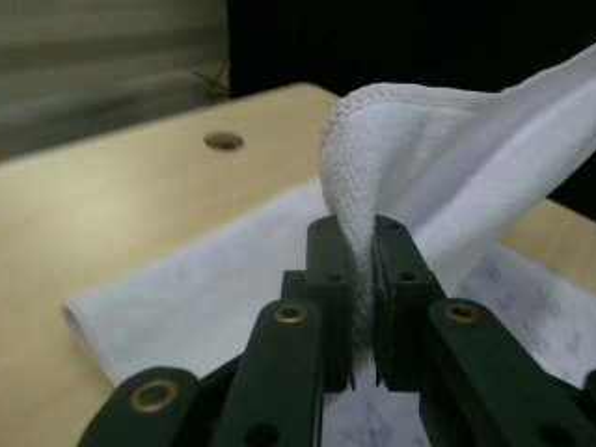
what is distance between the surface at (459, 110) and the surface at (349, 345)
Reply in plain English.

About 11.9 centimetres.

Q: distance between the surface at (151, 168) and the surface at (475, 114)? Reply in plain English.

Around 36.9 centimetres.

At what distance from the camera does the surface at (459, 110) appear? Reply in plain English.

Its depth is about 15.9 centimetres.

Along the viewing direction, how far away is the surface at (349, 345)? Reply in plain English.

7.8 centimetres, roughly.

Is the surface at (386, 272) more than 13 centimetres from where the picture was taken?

no

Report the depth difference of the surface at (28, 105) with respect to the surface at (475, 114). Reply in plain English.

The gap is 158.0 centimetres.

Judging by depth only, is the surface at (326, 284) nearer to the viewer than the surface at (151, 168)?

yes

